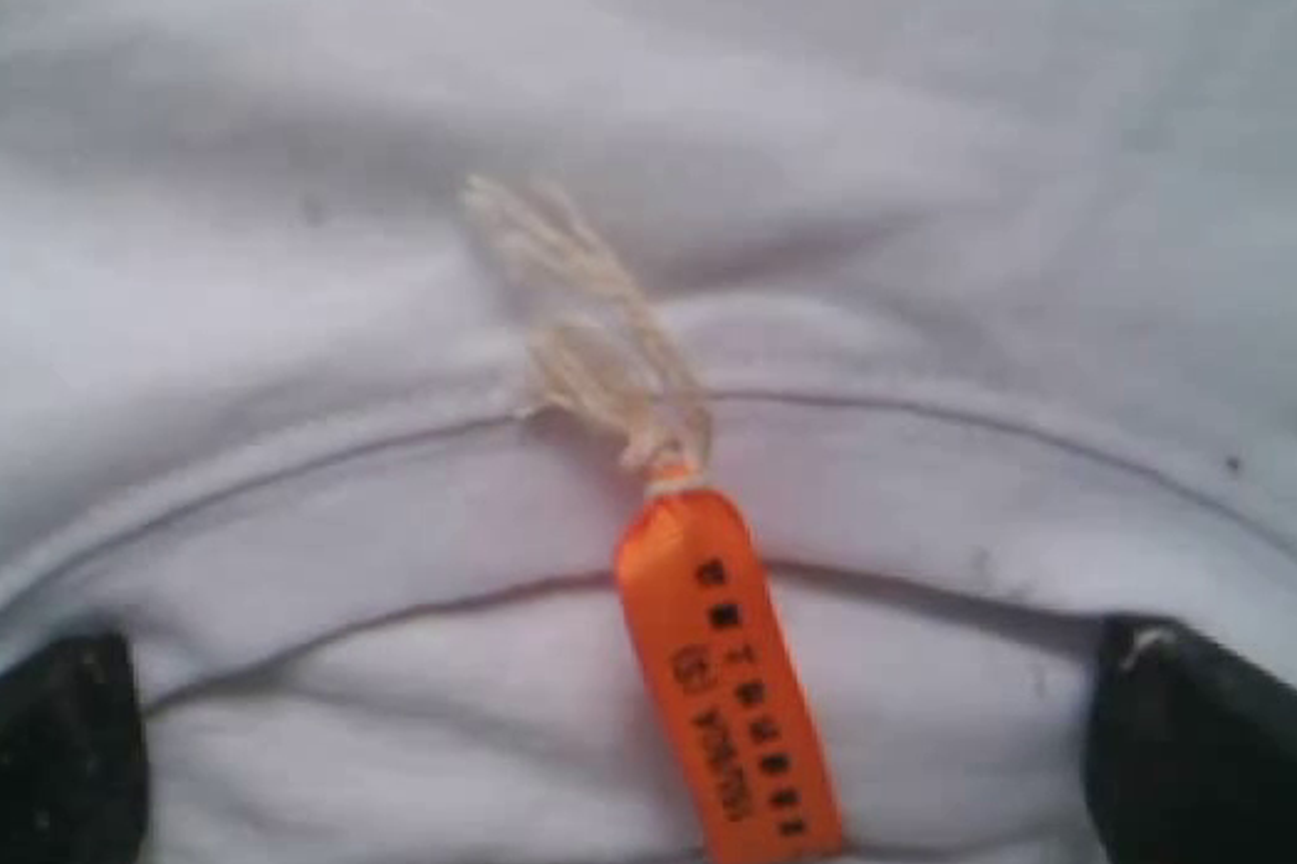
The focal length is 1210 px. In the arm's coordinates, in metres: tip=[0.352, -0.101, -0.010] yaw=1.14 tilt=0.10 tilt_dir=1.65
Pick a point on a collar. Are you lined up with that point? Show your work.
Collar: at (429, 521)
Where the gripper would land: (610, 683)
Error right in the image: about -0.017 m
Error up in the image: about 0.018 m
Image right, in the arm's axes = (cos(yaw), sin(yaw)) = (cos(1.14), sin(1.14)) = (0.418, 0.909)
Image up, in the arm's axes = (-sin(yaw), cos(yaw)) = (-0.909, 0.418)
Move = error right * image right + error up * image up = -0.017 * (0.418, 0.909) + 0.018 * (-0.909, 0.418) = (-0.023, -0.008) m
Target = tip + move = (0.352, -0.101) + (-0.023, -0.008) = (0.329, -0.109) m
Length of the move = sqrt((-0.023)^2 + (-0.008)^2) = 0.024 m
Lined up (within 0.02 m)? 0.024 >= 0.02, so no
